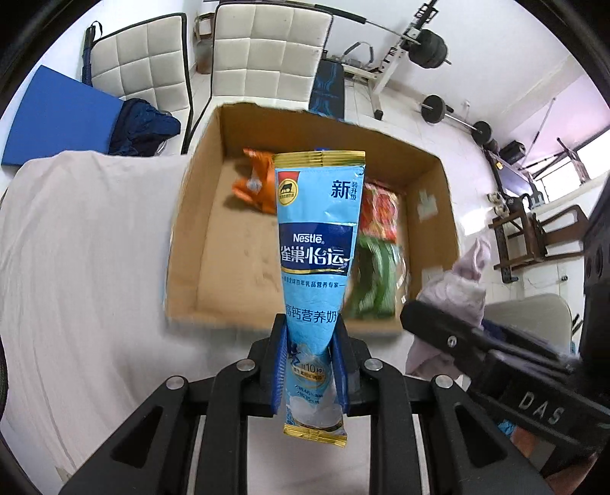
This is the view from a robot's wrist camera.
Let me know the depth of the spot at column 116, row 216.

Depth: 26.2 centimeters.

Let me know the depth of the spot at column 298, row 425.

Depth: 11.1 centimeters.

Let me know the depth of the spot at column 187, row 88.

Depth: 57.9 centimeters.

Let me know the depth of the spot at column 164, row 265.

Depth: 27.2 centimeters.

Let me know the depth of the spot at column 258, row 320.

Depth: 27.7 centimeters.

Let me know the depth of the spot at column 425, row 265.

Depth: 31.6 centimeters.

